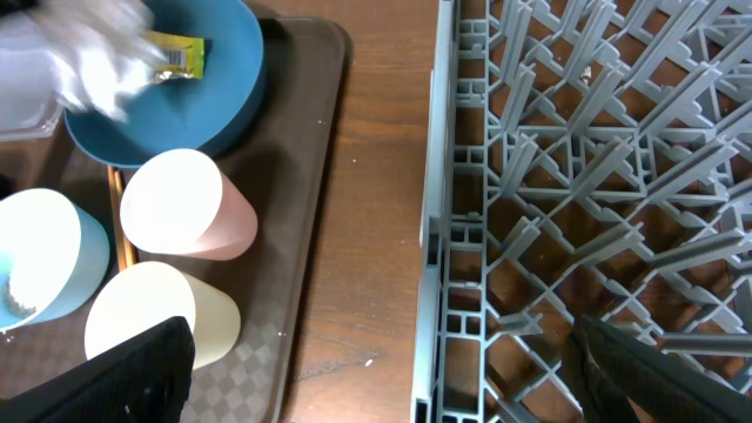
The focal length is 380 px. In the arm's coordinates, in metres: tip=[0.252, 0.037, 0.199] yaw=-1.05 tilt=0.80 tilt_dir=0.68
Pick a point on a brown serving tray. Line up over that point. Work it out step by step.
Brown serving tray: at (273, 165)
Where the gripper would land: (407, 351)
Error right in the image ≈ -0.128 m
Error up in the image ≈ 0.163 m
Image right, in the arm's axes = (cos(yaw), sin(yaw)) = (cos(-1.05), sin(-1.05)) = (0.498, -0.867)
Image up, in the arm's axes = (-sin(yaw), cos(yaw)) = (0.867, 0.498)
Move = error right × image right + error up × image up = -0.128 × (0.498, -0.867) + 0.163 × (0.867, 0.498) = (0.078, 0.192) m
New position = tip + move = (0.252, 0.037) + (0.078, 0.192) = (0.330, 0.229) m
Length of the move = √(0.078² + 0.192²) = 0.207 m
Already lined up (within 0.02 m)? 0.207 ≥ 0.02, so no
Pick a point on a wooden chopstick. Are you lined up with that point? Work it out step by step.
Wooden chopstick: at (115, 183)
Where the gripper would land: (407, 351)
Error right in the image ≈ -0.291 m
Error up in the image ≈ 0.154 m
Image right, in the arm's axes = (cos(yaw), sin(yaw)) = (cos(-1.05), sin(-1.05)) = (0.498, -0.867)
Image up, in the arm's axes = (-sin(yaw), cos(yaw)) = (0.867, 0.498)
Move = error right × image right + error up × image up = -0.291 × (0.498, -0.867) + 0.154 × (0.867, 0.498) = (-0.011, 0.329) m
New position = tip + move = (0.252, 0.037) + (-0.011, 0.329) = (0.241, 0.366) m
Length of the move = √((-0.011)² + 0.329²) = 0.329 m
Lined up (within 0.02 m)? 0.329 ≥ 0.02, so no
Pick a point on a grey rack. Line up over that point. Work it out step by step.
Grey rack: at (599, 160)
Where the gripper would land: (407, 351)
Error right in the image ≈ 0.124 m
Error up in the image ≈ 0.116 m
Image right, in the arm's axes = (cos(yaw), sin(yaw)) = (cos(-1.05), sin(-1.05)) = (0.498, -0.867)
Image up, in the arm's axes = (-sin(yaw), cos(yaw)) = (0.867, 0.498)
Move = error right × image right + error up × image up = 0.124 × (0.498, -0.867) + 0.116 × (0.867, 0.498) = (0.162, -0.050) m
New position = tip + move = (0.252, 0.037) + (0.162, -0.050) = (0.414, -0.013) m
Length of the move = √(0.162² + (-0.050)²) = 0.170 m
Already lined up (within 0.02 m)? 0.170 ≥ 0.02, so no
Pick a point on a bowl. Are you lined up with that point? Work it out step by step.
Bowl: at (192, 113)
Where the gripper would land: (407, 351)
Error right in the image ≈ -0.220 m
Error up in the image ≈ 0.226 m
Image right, in the arm's axes = (cos(yaw), sin(yaw)) = (cos(-1.05), sin(-1.05)) = (0.498, -0.867)
Image up, in the arm's axes = (-sin(yaw), cos(yaw)) = (0.867, 0.498)
Move = error right × image right + error up × image up = -0.220 × (0.498, -0.867) + 0.226 × (0.867, 0.498) = (0.086, 0.303) m
New position = tip + move = (0.252, 0.037) + (0.086, 0.303) = (0.338, 0.340) m
Length of the move = √(0.086² + 0.303²) = 0.315 m
Lined up (within 0.02 m)? 0.315 ≥ 0.02, so no
